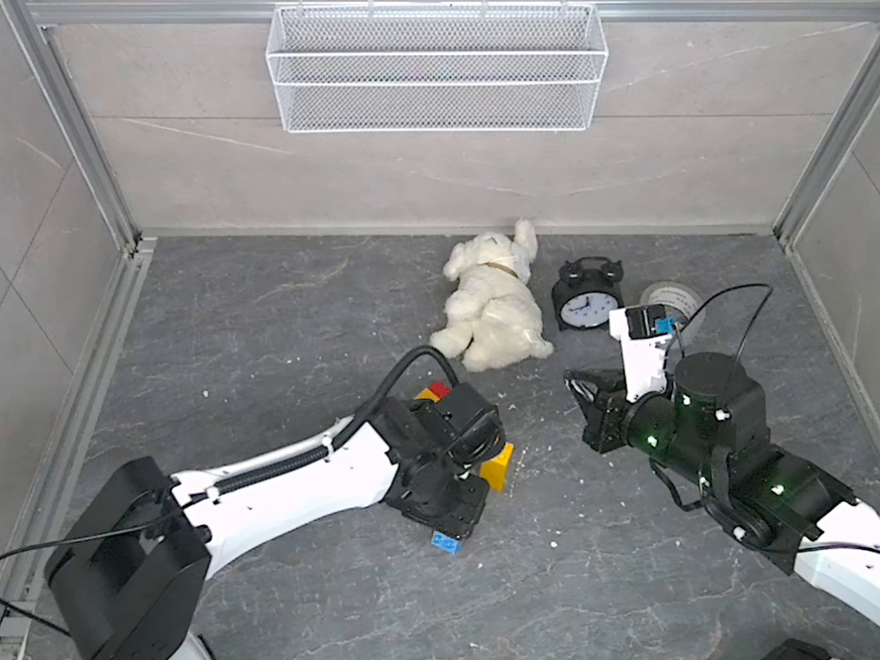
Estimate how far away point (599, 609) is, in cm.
83.5
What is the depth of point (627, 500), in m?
0.922
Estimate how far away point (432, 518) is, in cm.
74.1
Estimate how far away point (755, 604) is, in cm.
83.8
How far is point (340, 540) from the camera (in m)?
0.887
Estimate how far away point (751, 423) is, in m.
0.564
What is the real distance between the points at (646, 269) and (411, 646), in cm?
70.9
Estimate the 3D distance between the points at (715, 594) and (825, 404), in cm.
35.5
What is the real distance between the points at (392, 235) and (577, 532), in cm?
59.4
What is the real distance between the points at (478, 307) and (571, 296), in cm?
15.4
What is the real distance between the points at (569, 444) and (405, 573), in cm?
28.8
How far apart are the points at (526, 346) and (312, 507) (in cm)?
53.4
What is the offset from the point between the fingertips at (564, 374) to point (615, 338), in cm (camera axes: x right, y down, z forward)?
3.5, -4.5, -7.9
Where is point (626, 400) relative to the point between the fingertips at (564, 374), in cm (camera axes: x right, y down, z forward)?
4.1, 1.4, -9.5
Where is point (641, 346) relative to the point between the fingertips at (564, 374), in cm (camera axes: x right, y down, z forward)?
5.4, -3.9, -9.9
